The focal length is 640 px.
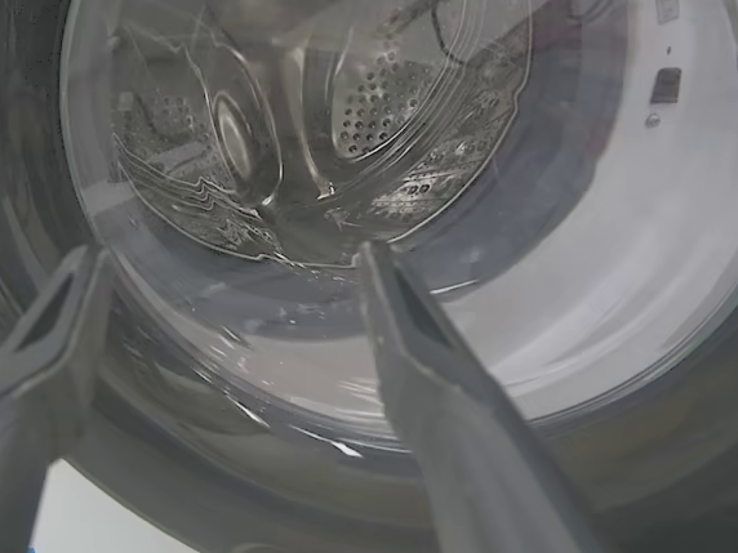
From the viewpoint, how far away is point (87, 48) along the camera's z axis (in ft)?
1.018

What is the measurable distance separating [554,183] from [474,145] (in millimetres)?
56

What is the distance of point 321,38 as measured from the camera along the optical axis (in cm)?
37.7

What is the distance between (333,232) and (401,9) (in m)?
0.155

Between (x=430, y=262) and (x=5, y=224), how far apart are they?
0.910ft

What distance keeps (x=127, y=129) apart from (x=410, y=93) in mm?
180

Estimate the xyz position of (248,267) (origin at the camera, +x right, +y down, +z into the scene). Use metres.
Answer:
(-0.084, -0.006, 0.436)

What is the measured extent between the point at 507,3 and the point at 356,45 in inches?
3.58

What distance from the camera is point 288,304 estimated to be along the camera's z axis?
1.412ft

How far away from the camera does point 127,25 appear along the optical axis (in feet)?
1.058

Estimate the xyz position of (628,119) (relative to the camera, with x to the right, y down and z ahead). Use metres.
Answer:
(0.156, -0.097, 0.416)

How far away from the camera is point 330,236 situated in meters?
0.451

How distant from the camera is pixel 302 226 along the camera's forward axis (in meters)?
0.442

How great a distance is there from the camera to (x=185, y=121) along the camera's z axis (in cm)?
37.9

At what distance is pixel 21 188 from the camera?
0.308 m

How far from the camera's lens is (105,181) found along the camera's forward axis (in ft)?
1.176

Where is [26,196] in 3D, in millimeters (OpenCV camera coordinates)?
(-182, -42, 311)

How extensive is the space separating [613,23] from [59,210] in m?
0.335
